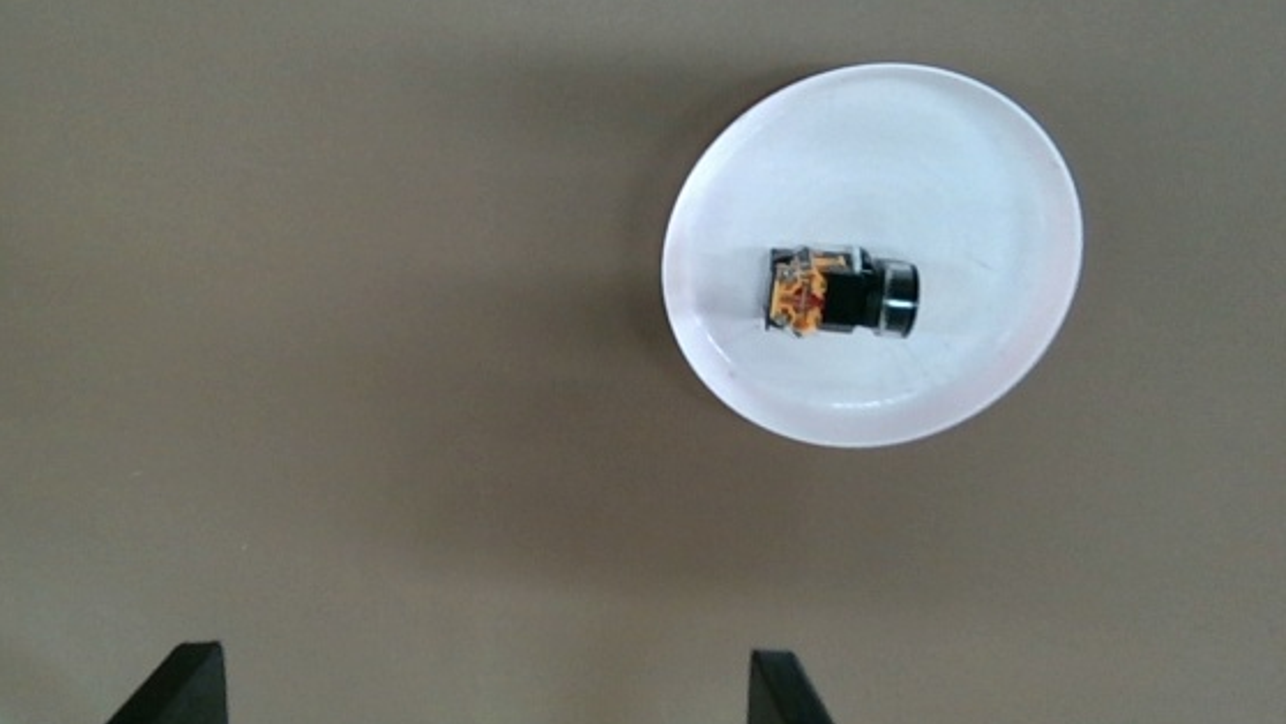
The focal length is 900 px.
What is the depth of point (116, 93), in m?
0.442
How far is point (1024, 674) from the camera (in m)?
0.504
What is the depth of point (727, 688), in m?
0.537
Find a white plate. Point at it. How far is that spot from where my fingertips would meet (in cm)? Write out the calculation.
Where the fingertips would meet: pixel (495, 672), depth ≈ 16.4 cm
White plate: pixel (904, 160), depth ≈ 39.8 cm
Forward = object depth - fingertip depth = 39.8 - 16.4 = 23.4 cm
Right of the fingertips ≈ 16.8 cm
Down from the fingertips ≈ -14.4 cm
Straight-line distance = √(forward² + right² + down²) = √(23.4² + 16.8² + (-14.4)²) = 32.2 cm
